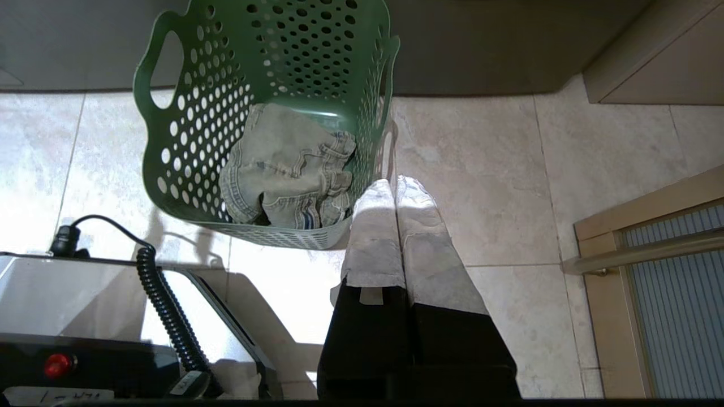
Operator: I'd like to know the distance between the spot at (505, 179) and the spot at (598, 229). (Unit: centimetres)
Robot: 19.7 centimetres
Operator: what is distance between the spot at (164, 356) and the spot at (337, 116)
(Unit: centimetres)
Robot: 54.2 centimetres
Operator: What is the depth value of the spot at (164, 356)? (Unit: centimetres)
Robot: 42.0 centimetres
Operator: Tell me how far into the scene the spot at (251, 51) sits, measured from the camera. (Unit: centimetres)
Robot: 62.3 centimetres
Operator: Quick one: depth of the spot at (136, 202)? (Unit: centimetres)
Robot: 71.2 centimetres
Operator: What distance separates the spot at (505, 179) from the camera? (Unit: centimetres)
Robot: 77.7 centimetres
